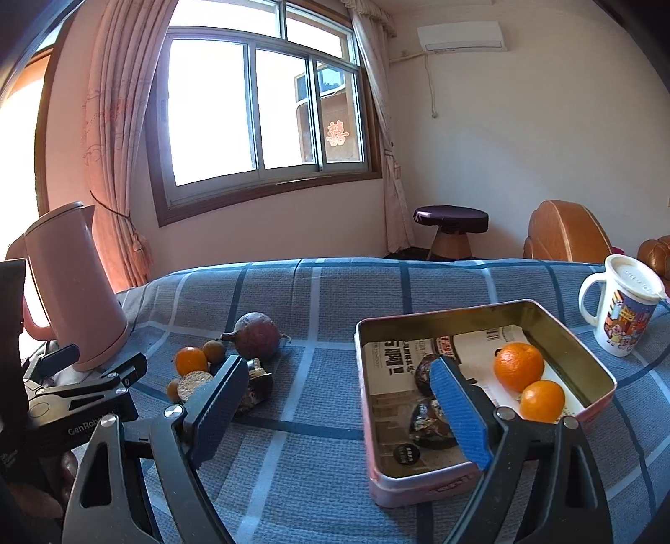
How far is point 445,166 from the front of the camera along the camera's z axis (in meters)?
2.026

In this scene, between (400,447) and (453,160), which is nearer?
(400,447)

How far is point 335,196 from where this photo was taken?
172.9cm

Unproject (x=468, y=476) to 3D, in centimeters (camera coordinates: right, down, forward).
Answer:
(7.0, 10.1, 9.7)

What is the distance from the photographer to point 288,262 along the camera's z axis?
1.099 ft

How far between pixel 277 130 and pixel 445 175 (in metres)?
1.548

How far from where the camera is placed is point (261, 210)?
50.81 inches

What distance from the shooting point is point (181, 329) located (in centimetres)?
29.8

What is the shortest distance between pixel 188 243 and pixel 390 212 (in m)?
1.746

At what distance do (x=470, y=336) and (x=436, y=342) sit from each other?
39 millimetres

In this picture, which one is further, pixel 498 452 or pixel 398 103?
pixel 398 103

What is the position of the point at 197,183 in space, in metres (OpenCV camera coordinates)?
(-0.664, -0.492, 1.011)

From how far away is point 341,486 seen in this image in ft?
0.428

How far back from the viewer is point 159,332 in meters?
0.294

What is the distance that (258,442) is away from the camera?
0.536ft

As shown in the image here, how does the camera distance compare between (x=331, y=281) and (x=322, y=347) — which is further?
(x=331, y=281)

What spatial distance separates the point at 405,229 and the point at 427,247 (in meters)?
0.297

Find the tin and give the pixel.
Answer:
(586, 356)
